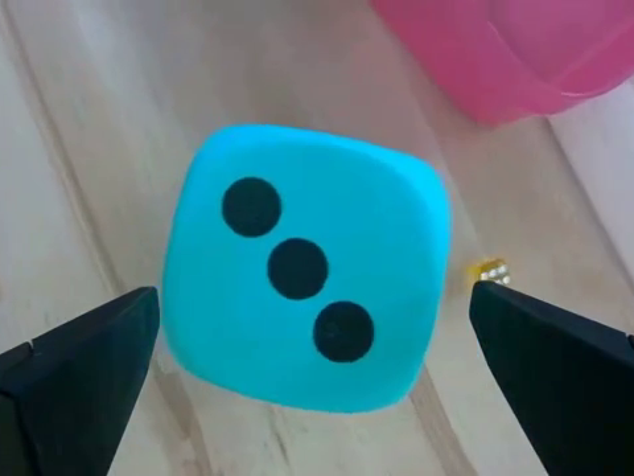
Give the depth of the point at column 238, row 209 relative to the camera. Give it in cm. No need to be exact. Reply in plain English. Somewhere near 12 centimetres.
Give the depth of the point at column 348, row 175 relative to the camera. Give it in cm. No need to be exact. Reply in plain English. Somewhere near 12 centimetres.
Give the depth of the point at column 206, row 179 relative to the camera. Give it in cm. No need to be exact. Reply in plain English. Somewhere near 12 centimetres.
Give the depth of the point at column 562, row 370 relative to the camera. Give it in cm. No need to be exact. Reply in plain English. Somewhere near 8 centimetres.
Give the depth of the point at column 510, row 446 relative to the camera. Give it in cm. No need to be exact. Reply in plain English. Somewhere near 20 centimetres.
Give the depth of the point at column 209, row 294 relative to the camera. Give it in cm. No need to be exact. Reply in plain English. Somewhere near 12 centimetres.
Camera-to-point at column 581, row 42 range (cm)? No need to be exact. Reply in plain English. 20 centimetres.
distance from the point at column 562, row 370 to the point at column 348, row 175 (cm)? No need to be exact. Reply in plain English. Looks like 7 centimetres.
